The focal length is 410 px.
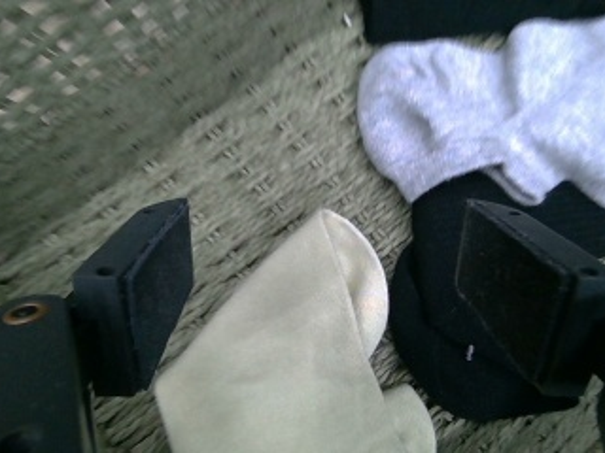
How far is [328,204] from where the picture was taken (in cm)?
17.5

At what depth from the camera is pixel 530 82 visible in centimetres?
16.7

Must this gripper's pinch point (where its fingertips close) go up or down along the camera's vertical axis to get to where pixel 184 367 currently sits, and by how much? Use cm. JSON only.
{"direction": "down", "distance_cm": 4.9}

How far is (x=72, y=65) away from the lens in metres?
0.154

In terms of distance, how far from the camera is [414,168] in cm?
16.1

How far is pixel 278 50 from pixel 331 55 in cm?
2.3

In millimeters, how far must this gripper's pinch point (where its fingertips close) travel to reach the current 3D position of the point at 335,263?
42

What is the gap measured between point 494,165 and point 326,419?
0.372ft

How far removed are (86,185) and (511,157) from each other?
0.169 m

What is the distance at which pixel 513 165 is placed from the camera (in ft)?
0.505

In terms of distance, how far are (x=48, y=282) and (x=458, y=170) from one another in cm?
16.7

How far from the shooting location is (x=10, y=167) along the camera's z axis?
0.168 meters

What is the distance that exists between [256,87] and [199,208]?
0.189ft

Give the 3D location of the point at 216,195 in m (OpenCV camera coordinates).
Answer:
(-0.036, -0.013, 0.172)

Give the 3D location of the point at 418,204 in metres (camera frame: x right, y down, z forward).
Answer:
(0.047, -0.009, 0.165)

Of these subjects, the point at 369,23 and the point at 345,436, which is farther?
the point at 369,23

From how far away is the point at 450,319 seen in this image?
15.9cm

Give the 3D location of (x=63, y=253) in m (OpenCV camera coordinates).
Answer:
(-0.097, 0.011, 0.166)

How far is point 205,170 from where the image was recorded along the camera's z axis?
17.3 cm

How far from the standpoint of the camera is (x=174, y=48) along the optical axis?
0.577ft

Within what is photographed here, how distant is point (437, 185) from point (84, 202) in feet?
0.471

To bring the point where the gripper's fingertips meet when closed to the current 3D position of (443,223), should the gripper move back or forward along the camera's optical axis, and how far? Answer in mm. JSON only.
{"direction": "forward", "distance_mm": 50}

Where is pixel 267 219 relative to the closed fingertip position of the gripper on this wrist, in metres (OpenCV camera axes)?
(-0.024, -0.005, 0.061)

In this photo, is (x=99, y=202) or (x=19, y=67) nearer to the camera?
(x=19, y=67)
